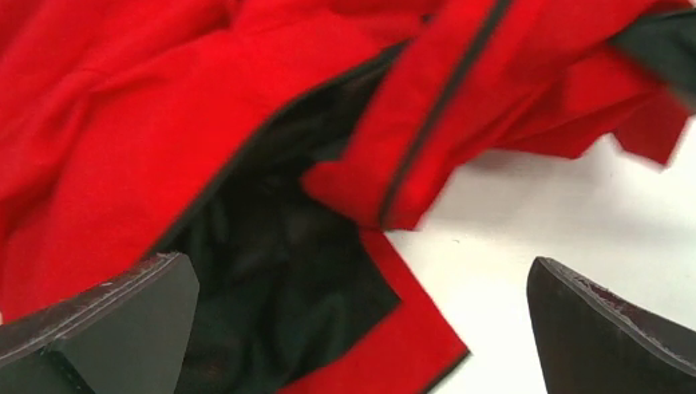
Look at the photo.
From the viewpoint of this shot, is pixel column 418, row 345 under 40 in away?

Yes.

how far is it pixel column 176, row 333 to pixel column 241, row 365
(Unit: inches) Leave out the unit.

9.0

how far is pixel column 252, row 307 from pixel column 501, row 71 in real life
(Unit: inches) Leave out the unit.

8.3

